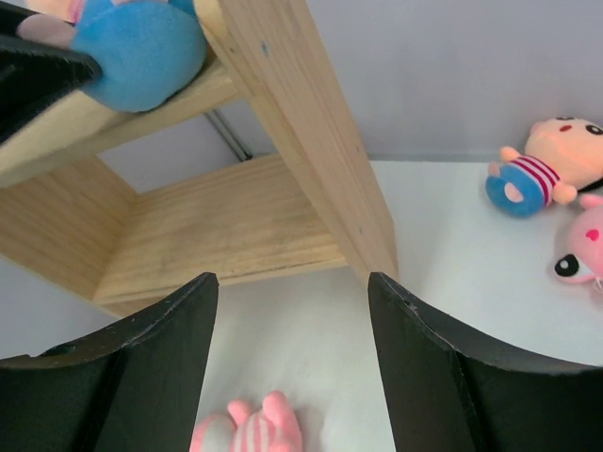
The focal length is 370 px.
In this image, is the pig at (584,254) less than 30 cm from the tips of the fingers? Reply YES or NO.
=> NO.
